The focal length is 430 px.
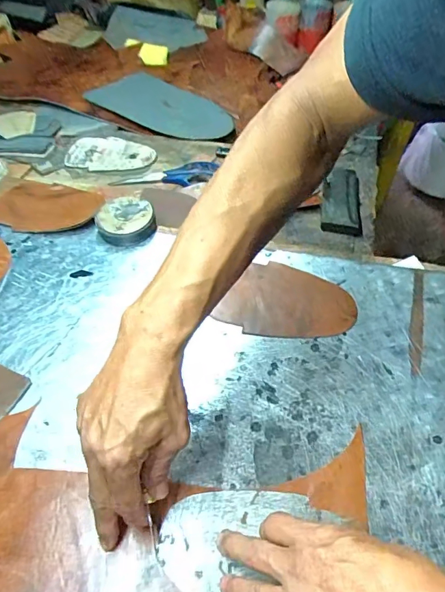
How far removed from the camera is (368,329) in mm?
460

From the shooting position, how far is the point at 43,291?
20.60 inches

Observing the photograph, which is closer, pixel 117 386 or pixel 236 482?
pixel 117 386

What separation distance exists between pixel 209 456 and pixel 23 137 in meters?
0.666

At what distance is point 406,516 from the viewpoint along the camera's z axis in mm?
346

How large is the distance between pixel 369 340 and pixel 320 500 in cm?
17.2

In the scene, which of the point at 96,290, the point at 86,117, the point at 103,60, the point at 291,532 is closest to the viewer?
the point at 291,532

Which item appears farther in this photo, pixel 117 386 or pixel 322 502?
pixel 322 502

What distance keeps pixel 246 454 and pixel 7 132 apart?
0.713m

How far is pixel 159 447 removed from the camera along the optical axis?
308 mm

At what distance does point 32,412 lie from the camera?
416 millimetres

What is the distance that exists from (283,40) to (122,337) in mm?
916

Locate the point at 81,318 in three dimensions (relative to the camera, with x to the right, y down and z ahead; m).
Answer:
(-0.161, 0.026, 0.492)

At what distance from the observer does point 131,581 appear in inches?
12.77

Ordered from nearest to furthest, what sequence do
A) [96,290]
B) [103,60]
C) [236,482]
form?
[236,482], [96,290], [103,60]

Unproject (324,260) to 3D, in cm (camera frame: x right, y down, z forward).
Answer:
(12.4, -4.4, 52.6)

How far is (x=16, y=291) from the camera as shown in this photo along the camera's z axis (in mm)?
523

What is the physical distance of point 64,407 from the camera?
0.421 meters

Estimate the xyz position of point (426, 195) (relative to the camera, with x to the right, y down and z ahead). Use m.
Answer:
(0.988, -0.488, 2.081)

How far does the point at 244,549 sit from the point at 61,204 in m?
0.499

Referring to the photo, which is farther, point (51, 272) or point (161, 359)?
point (51, 272)

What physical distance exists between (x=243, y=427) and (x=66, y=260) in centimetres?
31.6

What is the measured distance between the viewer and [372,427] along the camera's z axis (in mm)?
394
